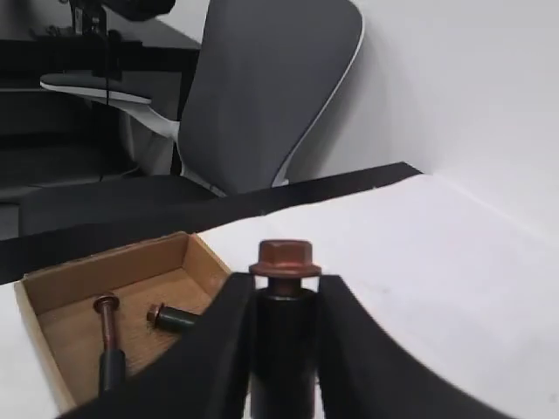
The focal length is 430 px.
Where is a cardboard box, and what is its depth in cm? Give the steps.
Location: (38, 293)
Edge pixels: (38, 346), (228, 269)
Size in pixels = √((228 − 38)² + (346 − 269)²) = 205 px
Physical size ≈ 15.4 cm
Depth = focal length × physical size / size in pixels = 430 × 15.4 / 205 = 32.3 cm
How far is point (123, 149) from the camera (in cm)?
200.5
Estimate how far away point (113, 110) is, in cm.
203.5
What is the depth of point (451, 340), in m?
0.421
